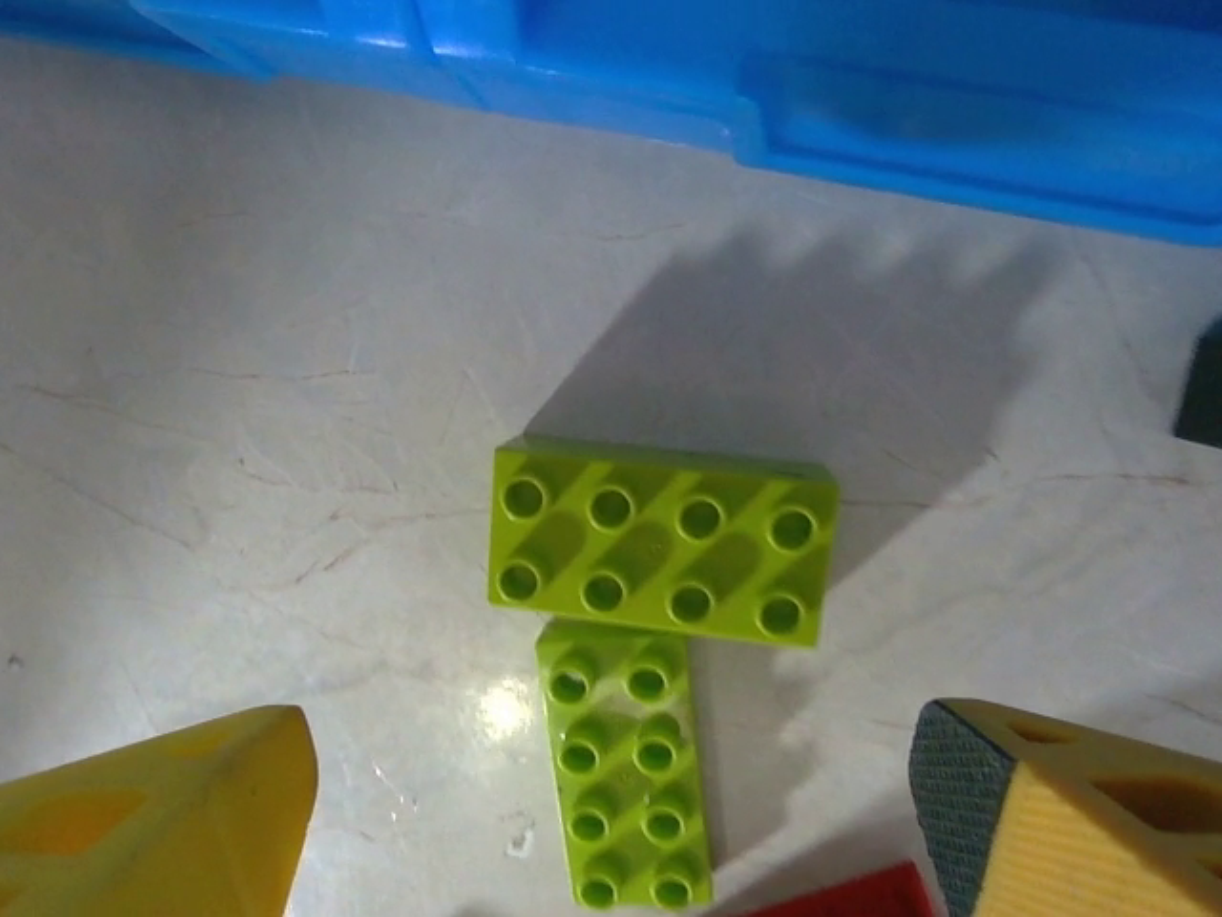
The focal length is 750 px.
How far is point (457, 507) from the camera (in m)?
0.164
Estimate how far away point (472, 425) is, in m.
0.160
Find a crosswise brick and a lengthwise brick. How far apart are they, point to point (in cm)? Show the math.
Crosswise brick: at (663, 541), depth: about 13.7 cm
Lengthwise brick: at (627, 788), depth: about 15.8 cm
Gap in the image plane: about 5.5 cm
Depth gap = 15.8 - 13.7 = 2.1 cm
Straight-line distance = sqrt(gap in the image plane^2 + depth gap^2) = sqrt(5.5^2 + 2.1^2) = 5.9 cm
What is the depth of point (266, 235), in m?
0.159
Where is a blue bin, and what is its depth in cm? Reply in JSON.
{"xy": [766, 75], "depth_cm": 8.9}
